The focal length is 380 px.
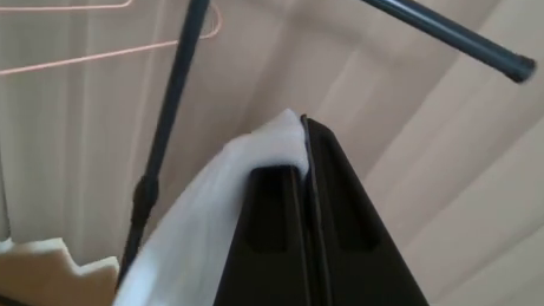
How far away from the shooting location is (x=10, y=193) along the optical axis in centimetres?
107.0

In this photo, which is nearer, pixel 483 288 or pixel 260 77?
pixel 260 77

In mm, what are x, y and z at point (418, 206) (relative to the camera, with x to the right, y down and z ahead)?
(316, 114, 828)

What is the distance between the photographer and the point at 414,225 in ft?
2.845

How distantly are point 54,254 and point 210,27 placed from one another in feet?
3.281

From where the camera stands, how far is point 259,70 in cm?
74.4

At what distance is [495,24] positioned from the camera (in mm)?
573

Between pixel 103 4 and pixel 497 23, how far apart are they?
0.657m

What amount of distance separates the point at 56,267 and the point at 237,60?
97.1 cm

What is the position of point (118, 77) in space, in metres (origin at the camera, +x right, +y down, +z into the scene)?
(-0.322, -0.159, 0.807)

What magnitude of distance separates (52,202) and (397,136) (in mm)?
1004

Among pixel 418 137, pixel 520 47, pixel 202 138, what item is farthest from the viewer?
pixel 202 138

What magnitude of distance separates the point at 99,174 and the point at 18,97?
0.865 feet

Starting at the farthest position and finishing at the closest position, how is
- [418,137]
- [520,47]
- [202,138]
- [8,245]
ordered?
[8,245]
[202,138]
[418,137]
[520,47]

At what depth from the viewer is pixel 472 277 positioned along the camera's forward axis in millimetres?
937

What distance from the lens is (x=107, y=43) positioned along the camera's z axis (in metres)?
0.742

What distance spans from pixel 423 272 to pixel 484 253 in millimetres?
157

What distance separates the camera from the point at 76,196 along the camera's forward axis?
3.439ft

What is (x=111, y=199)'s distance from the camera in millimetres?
1096

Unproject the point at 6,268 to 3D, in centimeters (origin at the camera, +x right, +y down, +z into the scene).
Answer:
(-81.2, 35.5, 117.0)

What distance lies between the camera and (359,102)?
707 millimetres

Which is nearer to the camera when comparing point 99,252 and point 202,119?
point 202,119
